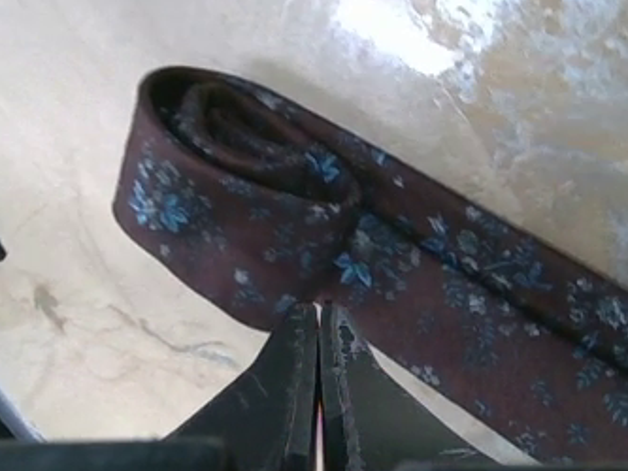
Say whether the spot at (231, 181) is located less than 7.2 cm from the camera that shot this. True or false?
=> False.
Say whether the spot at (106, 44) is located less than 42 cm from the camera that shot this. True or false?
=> True.
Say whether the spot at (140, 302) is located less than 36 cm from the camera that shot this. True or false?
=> True.
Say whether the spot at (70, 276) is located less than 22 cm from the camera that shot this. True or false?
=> False.
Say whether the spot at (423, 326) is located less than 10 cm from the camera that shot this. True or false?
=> False.
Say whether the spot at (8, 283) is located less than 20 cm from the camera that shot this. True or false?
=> False.
